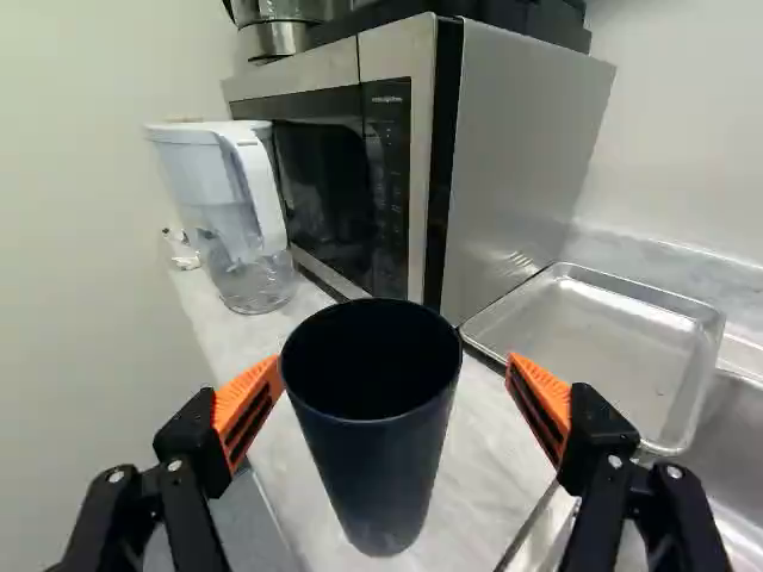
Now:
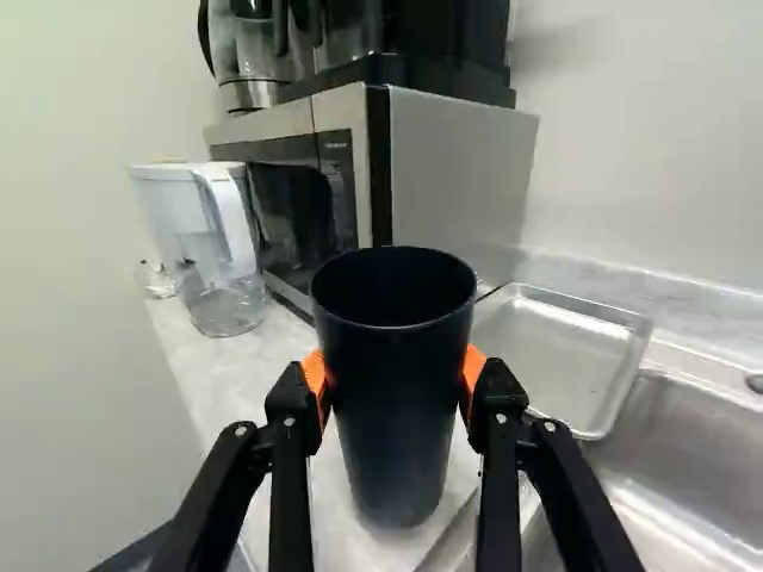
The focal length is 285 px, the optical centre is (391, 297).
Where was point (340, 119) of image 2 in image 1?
[395, 65]
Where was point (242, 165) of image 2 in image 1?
[269, 124]
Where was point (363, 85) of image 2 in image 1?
[433, 16]
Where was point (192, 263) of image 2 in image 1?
[217, 237]
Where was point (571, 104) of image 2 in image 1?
[653, 52]
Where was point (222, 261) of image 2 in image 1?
[250, 235]
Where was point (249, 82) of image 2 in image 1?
[272, 24]
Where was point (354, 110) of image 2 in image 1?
[417, 51]
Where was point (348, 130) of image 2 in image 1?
[406, 79]
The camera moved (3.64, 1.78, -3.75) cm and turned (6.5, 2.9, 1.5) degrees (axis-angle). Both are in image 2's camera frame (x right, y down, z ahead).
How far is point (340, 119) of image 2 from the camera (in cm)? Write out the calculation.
In image 1: (395, 65)
Lens distortion: small
With the camera's turn undone = (395, 65) rotated by (-6.5, -2.9, -1.5) degrees = (376, 114)
Parallax in x = 376 − 340 = 36 px
Pixels from centre = 376 − 391 = -15 px
Depth = (focal length × move right − pixels from centre × move ahead) ÷ parallax = (285 × 3.64 − (-15) × (-3.75)) ÷ 36 = (1037.4 − 56.25) ÷ 36 = 981.15 ÷ 36 = 27.3 cm
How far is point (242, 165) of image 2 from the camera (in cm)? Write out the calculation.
In image 1: (269, 124)
Lens distortion: small
With the camera's turn undone = (269, 124) rotated by (-6.5, -2.9, -1.5) degrees = (255, 165)
Parallax in x = 255 − 242 = 13 px
Pixels from centre = 255 − 391 = -136 px
Depth = (focal length × move right − pixels from centre × move ahead) ÷ parallax = (285 × 3.64 − (-136) × (-3.75)) ÷ 13 = (1037.4 − 510) ÷ 13 = 527.4 ÷ 13 = 40.6 cm
